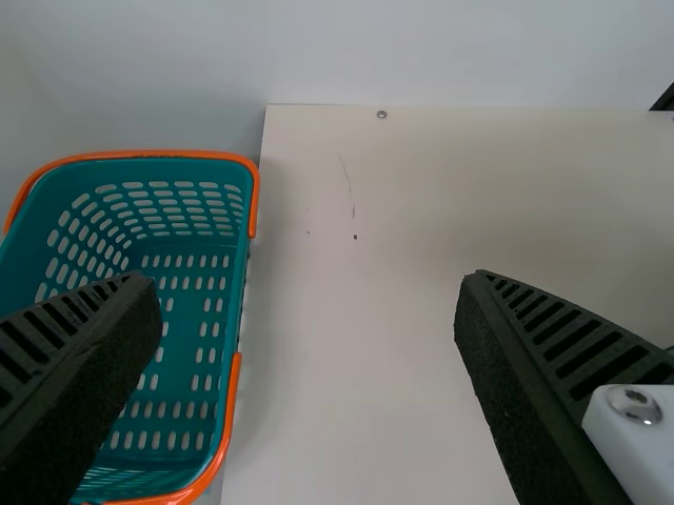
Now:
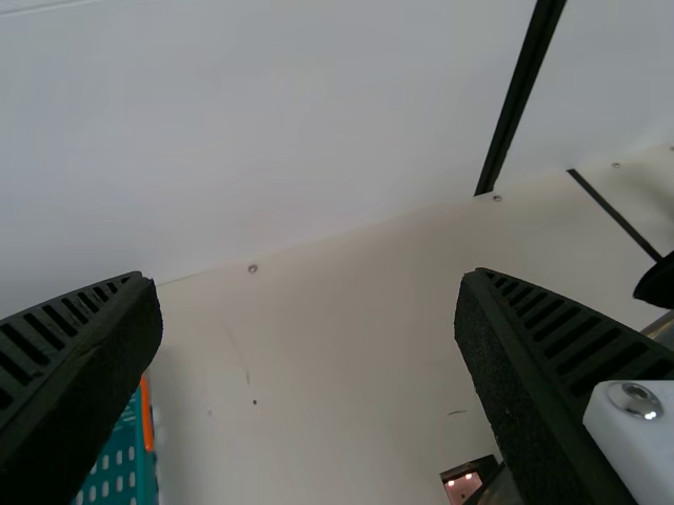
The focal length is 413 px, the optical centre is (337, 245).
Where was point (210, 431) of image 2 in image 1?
[305, 248]
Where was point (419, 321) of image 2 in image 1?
[548, 216]
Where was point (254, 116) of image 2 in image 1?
out of view
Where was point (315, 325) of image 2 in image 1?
[434, 186]
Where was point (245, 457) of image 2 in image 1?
[335, 281]
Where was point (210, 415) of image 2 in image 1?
[308, 234]
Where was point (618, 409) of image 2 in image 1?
on the gripper
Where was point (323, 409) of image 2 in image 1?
[424, 265]
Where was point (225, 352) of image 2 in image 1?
[336, 184]
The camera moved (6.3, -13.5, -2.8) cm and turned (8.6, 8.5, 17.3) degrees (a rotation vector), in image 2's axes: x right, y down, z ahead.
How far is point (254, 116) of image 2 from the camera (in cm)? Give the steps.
Same point in image 1: out of view, so can't triangulate
Depth: about 47.5 cm
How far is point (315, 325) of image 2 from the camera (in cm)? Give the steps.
Same point in image 1: (434, 186)
Lens distortion: small
Corrected for the turn = (434, 186) rotated by (-8.6, -8.5, -17.3) degrees = (359, 232)
Shift in y = 232 - 325 = -93 px
Pixels from centre = 232 - 245 = -13 px
Depth = (focal length * move down - pixels from centre * move ahead) / shift = (413 * (-13.5) - (-13) * (-2.8)) / (-93) = (-5575.5 - 36.4) / (-93) = -5611.9 / (-93) = 60.3 cm
